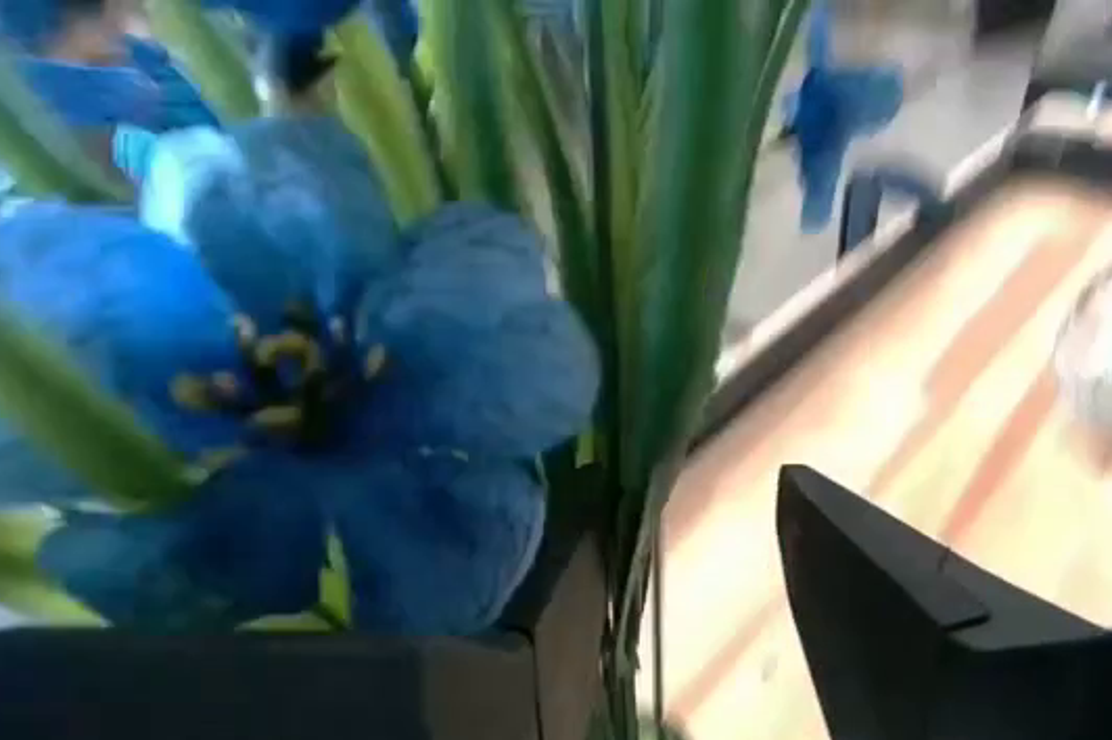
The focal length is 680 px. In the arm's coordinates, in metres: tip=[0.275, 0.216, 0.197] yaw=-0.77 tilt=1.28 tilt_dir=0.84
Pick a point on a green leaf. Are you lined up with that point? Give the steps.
Green leaf: pixel (65, 406)
Going straight down, the gripper lands at: (702, 501)
Gap right in the picture: about -0.058 m
Gap up in the picture: about -0.026 m (measured in the arm's xy plane; from this camera angle, the point appears above the landing spot)
Picture right, in the arm's axes = (cos(yaw), sin(yaw)) = (cos(-0.77), sin(-0.77)) = (0.718, -0.696)
Picture up, in the arm's axes = (-sin(yaw), cos(yaw)) = (0.696, 0.718)
Move = gap right * picture right + gap up * picture up = -0.058 * (0.718, -0.696) + (-0.026) * (0.696, 0.718) = (-0.060, 0.022) m
Target = tip + move = (0.275, 0.216) + (-0.060, 0.022) = (0.215, 0.238) m
Length of the move = sqrt((-0.060)^2 + 0.022^2) = 0.064 m
Lined up (within 0.02 m)? 0.064 >= 0.02, so no
